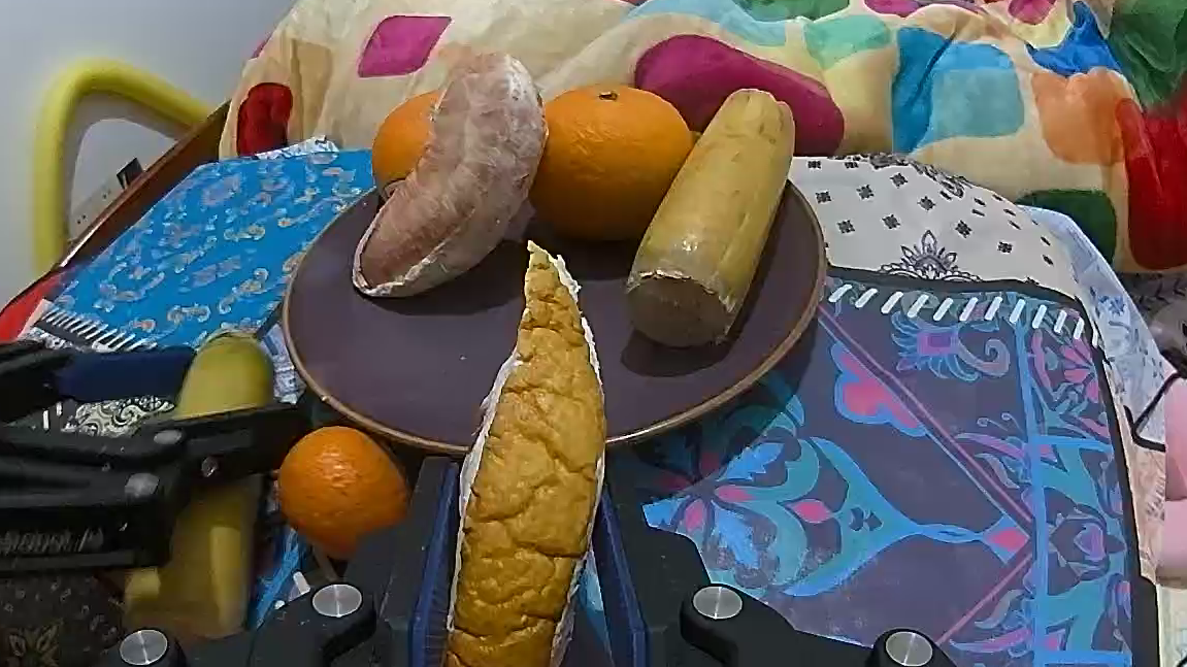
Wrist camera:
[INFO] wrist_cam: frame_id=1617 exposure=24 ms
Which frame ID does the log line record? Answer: 1617
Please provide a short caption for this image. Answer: A gripper works among assorted fruit arranged on and around a dark plate, with colourful patterned fabrics behind.
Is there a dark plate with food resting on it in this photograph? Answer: Yes, there is.
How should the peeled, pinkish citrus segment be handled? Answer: It should be grasped gently and with light pressure so that its thin membrane does not tear.
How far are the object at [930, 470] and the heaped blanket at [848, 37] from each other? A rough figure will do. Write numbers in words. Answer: Forty-three centimetres.
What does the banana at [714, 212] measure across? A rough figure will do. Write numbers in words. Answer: Three centimetres.
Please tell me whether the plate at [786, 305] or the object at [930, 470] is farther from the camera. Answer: The plate.
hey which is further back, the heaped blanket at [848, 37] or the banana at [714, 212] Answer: The heaped blanket.
